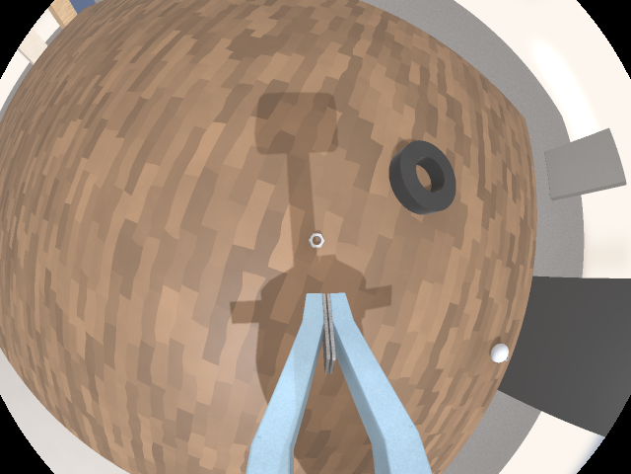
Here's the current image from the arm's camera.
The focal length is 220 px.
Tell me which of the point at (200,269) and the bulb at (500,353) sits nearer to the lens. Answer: The point at (200,269)
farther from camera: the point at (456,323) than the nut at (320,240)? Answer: Yes
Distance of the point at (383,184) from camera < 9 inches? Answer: Yes
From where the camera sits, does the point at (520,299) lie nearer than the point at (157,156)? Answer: No
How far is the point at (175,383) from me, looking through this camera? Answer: 5.0 inches
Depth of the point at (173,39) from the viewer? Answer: 5.6 inches
